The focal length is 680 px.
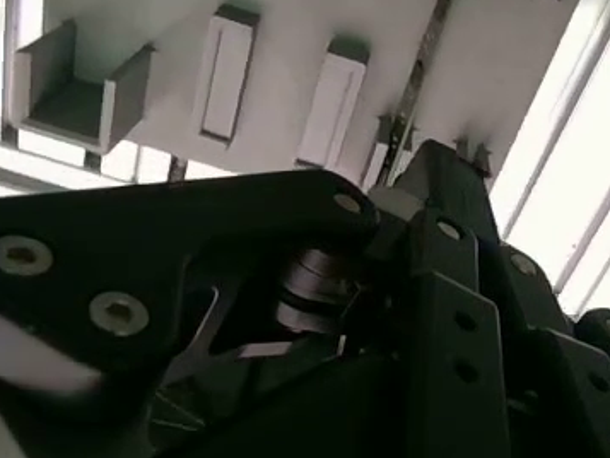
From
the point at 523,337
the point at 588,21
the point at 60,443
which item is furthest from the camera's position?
the point at 588,21

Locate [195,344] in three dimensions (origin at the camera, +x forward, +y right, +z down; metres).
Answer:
(0.102, -0.016, 0.017)

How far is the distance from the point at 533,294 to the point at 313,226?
0.042 m

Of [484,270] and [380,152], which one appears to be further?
[380,152]

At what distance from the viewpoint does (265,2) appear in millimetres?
278

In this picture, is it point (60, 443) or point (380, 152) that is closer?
point (60, 443)

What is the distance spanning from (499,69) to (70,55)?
0.599ft

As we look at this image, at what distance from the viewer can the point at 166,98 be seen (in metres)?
0.309

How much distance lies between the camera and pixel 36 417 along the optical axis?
76 mm

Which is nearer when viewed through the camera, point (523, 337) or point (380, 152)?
point (523, 337)

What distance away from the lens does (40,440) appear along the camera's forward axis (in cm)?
7.4

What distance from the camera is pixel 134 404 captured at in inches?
3.00

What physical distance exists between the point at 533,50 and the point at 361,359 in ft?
0.723

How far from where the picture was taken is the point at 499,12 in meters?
0.264

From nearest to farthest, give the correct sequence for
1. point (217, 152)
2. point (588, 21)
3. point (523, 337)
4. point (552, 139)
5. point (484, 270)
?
point (523, 337) → point (484, 270) → point (588, 21) → point (552, 139) → point (217, 152)

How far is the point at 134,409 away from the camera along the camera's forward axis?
7.7cm

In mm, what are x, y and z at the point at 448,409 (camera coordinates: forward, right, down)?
(76, 16, 20)

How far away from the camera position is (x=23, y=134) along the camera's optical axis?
0.339 meters

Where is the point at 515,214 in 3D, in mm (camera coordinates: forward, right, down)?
(321, 102, -7)

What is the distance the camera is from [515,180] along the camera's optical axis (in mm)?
311

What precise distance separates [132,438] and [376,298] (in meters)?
0.050

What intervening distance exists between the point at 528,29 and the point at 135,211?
0.726 feet

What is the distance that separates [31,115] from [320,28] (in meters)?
0.120
